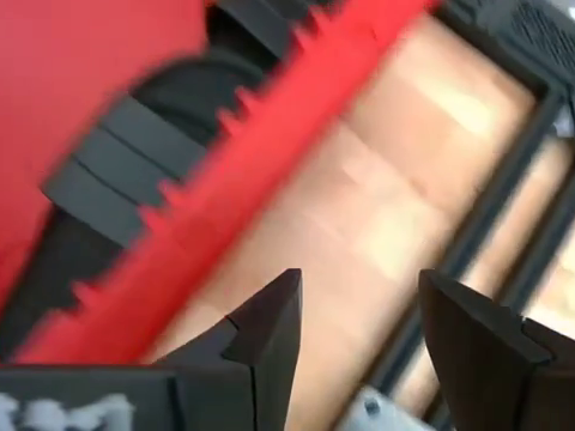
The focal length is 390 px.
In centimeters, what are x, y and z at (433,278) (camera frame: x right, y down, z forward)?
(3.6, 1.6, 9.4)

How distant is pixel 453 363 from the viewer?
0.08 meters

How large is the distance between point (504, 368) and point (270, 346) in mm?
40

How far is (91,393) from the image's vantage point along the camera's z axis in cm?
3.7

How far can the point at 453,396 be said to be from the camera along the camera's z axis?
3.17 inches

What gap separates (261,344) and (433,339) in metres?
0.05

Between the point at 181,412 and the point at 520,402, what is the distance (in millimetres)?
51

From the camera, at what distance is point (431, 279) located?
0.09 m

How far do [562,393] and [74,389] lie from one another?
57mm

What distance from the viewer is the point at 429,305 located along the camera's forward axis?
92 mm

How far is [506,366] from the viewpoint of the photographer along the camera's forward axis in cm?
6.0

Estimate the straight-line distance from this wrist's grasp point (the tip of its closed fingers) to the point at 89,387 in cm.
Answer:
8.1

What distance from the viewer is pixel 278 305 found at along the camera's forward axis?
0.08 meters

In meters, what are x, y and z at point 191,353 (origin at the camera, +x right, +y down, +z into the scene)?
(-0.015, 0.022, 0.062)

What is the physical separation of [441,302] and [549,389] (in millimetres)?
35

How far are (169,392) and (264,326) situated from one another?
3.6cm

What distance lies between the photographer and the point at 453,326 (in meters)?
0.08

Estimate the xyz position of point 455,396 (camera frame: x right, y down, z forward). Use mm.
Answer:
(36, 39, 79)

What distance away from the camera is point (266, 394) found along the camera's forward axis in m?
0.07
